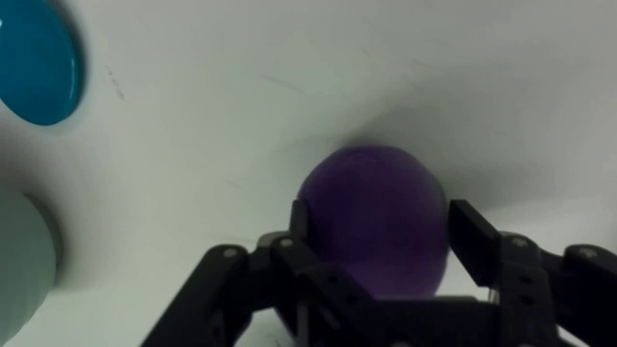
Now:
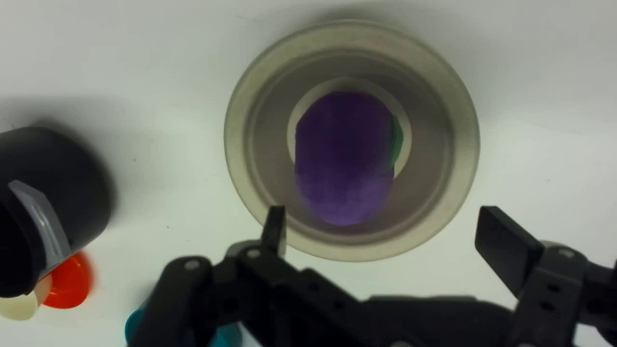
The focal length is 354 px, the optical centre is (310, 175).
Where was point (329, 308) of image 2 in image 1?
on the gripper
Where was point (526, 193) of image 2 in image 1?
out of view
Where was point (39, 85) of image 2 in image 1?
hidden
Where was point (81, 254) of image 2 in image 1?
out of view
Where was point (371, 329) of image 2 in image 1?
on the gripper
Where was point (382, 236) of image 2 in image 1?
out of view
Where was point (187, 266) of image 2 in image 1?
on the gripper
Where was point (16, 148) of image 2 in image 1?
out of view
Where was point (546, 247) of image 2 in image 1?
on the gripper
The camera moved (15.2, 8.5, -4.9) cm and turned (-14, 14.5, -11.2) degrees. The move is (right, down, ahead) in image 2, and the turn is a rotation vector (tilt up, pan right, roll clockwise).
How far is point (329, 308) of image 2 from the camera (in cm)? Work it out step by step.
Match in image 1: it moves with the camera, so can't triangulate
Depth by eye ≈ 8.4 cm
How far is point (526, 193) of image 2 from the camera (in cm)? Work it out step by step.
Match in image 1: out of view, so can't triangulate
Depth by eye ≈ 24.9 cm
